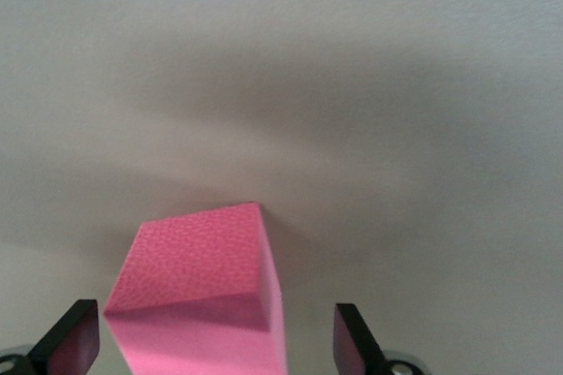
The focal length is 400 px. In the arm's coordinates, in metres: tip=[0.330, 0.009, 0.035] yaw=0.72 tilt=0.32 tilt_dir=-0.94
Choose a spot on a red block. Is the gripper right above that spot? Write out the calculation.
Red block: pixel (201, 317)
Where the gripper would land: (216, 323)
Error right in the picture ~ -0.002 m
Error up in the picture ~ 0.022 m
Picture right, in the arm's axes = (cos(yaw), sin(yaw)) = (cos(0.72), sin(0.72)) = (0.752, 0.659)
Picture up, in the arm's axes = (-sin(yaw), cos(yaw)) = (-0.659, 0.752)
Move = error right * picture right + error up * picture up = -0.002 * (0.752, 0.659) + 0.022 * (-0.659, 0.752) = (-0.016, 0.015) m
New position = tip + move = (0.330, 0.009) + (-0.016, 0.015) = (0.314, 0.024) m
Length of the move = sqrt((-0.016)**2 + 0.015**2) = 0.022 m
Lined up (within 0.02 m)? 0.022 >= 0.02, so no
